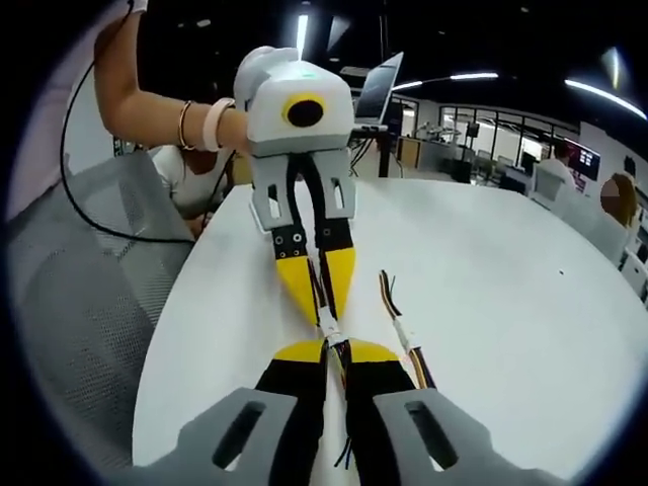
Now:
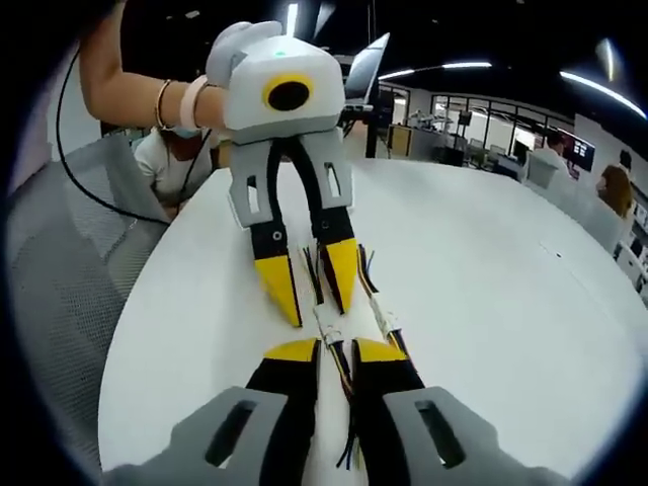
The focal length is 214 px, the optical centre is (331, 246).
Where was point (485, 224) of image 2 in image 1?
[493, 245]
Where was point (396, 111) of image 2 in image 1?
[405, 123]
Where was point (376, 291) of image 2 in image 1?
[399, 314]
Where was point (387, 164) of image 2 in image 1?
[400, 183]
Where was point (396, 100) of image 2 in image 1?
[405, 112]
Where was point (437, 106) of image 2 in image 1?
[446, 118]
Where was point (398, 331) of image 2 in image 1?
[419, 348]
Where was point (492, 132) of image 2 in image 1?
[500, 142]
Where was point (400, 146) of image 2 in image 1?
[409, 158]
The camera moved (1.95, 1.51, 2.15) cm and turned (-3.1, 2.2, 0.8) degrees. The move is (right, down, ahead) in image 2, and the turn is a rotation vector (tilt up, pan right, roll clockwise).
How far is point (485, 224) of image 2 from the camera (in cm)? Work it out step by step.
In image 1: (493, 245)
Lens distortion: too large to triangulate
Depth ≈ 27.6 cm
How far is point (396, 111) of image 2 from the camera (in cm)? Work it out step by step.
In image 1: (405, 123)
Lens distortion: too large to triangulate
Depth ≈ 491.3 cm
